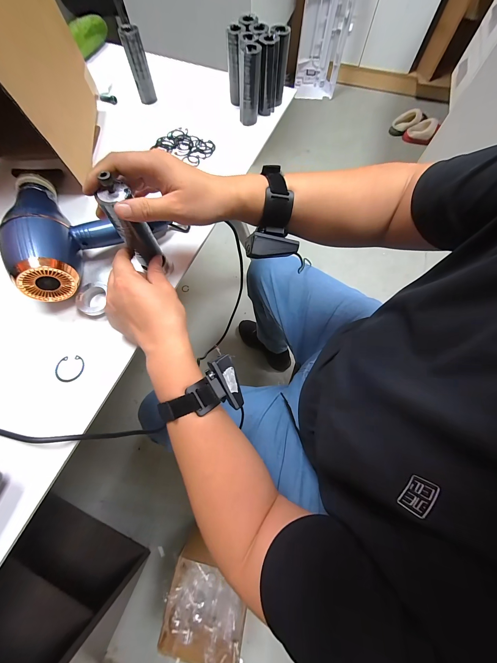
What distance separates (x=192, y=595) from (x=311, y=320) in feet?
2.659

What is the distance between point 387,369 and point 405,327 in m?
0.054

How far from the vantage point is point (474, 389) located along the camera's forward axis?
0.170m

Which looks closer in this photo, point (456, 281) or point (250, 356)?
point (456, 281)

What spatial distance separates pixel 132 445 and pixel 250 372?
1.733ft

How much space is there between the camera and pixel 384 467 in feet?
0.627

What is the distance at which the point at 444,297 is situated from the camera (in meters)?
0.234

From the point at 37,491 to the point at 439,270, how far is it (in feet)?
1.704

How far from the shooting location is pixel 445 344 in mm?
216

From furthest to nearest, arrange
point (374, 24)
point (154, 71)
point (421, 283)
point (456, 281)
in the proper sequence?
1. point (374, 24)
2. point (154, 71)
3. point (421, 283)
4. point (456, 281)

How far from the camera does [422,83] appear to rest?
5.289ft

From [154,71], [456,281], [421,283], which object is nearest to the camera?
[456,281]

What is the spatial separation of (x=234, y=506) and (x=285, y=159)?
191.5 cm

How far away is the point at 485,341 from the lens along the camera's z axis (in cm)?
18.2

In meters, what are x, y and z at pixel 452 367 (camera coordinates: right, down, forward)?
(0.169, 0.030, 0.198)

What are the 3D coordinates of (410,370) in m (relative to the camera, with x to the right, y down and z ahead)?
(0.161, 0.039, 0.238)

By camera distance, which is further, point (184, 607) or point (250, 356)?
point (250, 356)

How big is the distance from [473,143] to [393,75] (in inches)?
46.05

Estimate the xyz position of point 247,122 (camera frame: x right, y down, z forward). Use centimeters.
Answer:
(-0.2, -42.6, 48.8)

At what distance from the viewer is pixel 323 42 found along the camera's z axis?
159.7cm

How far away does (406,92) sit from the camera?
5.794 feet

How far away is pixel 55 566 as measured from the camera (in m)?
0.756

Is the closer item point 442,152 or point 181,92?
point 181,92
